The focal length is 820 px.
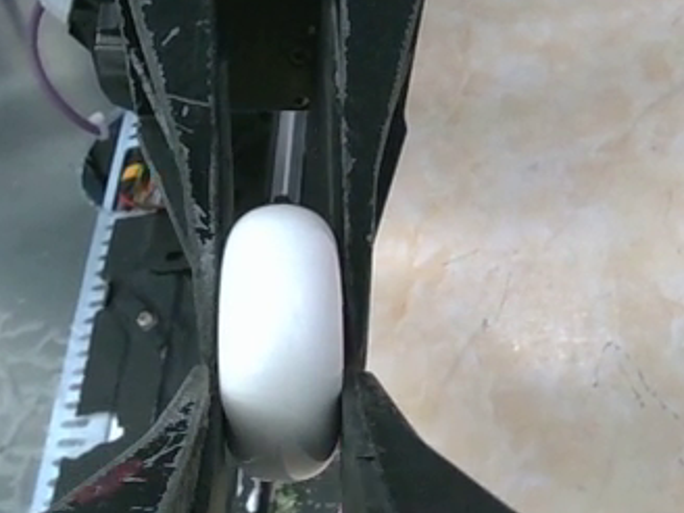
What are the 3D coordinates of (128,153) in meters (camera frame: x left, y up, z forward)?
(0.143, 0.069, 0.542)

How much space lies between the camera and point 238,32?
0.184 metres

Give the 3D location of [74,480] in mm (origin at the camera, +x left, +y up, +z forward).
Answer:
(139, -117, 417)

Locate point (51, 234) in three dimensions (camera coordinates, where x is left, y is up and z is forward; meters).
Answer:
(0.188, 0.014, 0.523)

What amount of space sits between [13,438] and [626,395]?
0.322 metres

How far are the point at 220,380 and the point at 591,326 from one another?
28.8cm

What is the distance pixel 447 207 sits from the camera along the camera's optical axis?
44.7cm

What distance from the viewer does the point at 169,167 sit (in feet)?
0.531

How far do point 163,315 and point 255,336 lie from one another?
1.124ft

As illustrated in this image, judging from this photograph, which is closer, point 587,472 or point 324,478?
point 587,472

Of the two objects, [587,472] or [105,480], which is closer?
[105,480]

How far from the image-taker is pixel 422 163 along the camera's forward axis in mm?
468

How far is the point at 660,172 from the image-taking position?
1.370 ft

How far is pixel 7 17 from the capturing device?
0.679 m

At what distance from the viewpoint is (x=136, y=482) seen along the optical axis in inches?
3.59

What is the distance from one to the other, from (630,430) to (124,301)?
28.1 cm

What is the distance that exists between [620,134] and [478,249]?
9.8 centimetres

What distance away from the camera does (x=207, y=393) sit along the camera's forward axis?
0.129 metres

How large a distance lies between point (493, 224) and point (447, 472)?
34.5cm

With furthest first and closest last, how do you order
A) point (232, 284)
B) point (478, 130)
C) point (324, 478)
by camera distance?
point (478, 130), point (324, 478), point (232, 284)

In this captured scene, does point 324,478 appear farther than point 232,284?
Yes

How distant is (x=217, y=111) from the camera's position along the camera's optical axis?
0.152 metres

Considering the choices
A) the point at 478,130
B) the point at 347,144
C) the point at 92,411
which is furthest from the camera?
the point at 478,130
